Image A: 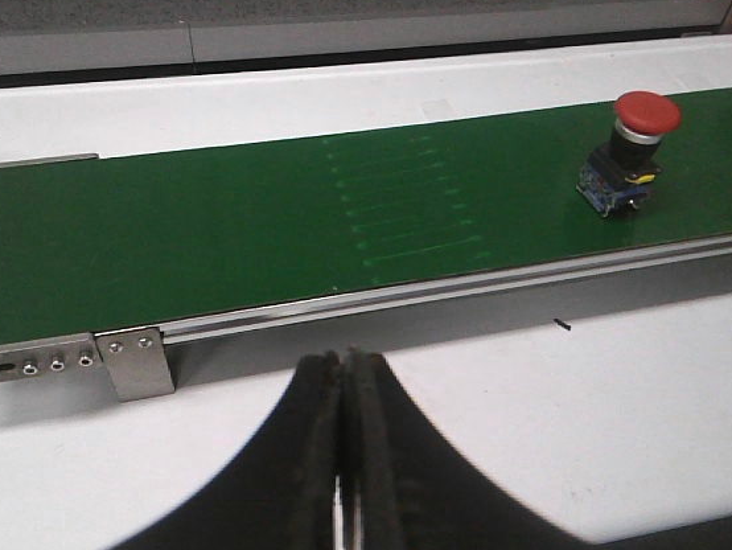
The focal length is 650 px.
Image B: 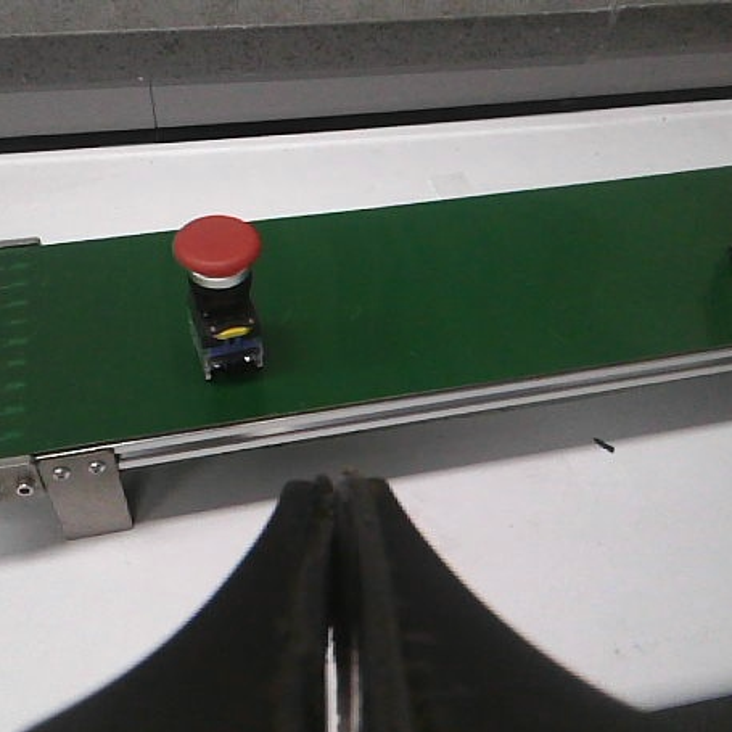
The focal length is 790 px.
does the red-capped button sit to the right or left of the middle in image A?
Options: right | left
right
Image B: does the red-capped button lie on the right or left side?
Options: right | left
left
